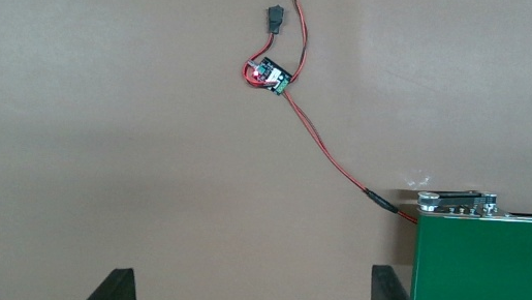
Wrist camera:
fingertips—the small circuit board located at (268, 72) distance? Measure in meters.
approximately 0.429 metres
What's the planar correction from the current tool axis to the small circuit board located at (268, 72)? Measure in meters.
left: 0.009 metres; up: 0.099 metres
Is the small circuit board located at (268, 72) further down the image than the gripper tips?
no
